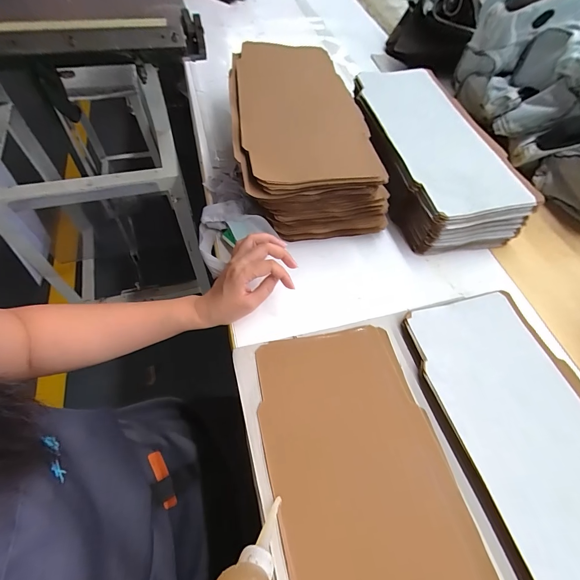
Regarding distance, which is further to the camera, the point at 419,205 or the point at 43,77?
the point at 43,77

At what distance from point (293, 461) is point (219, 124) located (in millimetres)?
619

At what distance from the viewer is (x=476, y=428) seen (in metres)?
0.38

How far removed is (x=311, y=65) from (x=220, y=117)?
223 millimetres

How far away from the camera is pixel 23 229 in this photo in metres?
0.72

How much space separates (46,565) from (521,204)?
0.65 meters

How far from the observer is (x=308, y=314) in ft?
1.91

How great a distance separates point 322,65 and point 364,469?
734mm

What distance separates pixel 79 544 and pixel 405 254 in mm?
527

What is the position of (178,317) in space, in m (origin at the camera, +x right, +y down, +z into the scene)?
(-0.143, 0.035, 0.402)

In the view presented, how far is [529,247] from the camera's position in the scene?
541mm

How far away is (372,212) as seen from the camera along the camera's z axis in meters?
0.50

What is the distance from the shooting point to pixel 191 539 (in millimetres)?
380

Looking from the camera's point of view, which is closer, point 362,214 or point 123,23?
point 362,214

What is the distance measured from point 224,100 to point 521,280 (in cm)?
67.2

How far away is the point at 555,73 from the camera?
0.59m

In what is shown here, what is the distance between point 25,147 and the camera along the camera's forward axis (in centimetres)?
87.8

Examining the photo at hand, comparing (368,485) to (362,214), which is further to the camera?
(362,214)

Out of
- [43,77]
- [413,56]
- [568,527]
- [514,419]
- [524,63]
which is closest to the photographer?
[568,527]

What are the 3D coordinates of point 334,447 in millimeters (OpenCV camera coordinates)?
(53, 188, 371)

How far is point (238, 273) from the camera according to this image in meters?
0.39

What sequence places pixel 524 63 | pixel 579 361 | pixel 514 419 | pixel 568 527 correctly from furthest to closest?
pixel 524 63
pixel 579 361
pixel 514 419
pixel 568 527

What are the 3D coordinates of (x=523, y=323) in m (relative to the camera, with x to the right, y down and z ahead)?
(0.338, 0.048, 0.450)
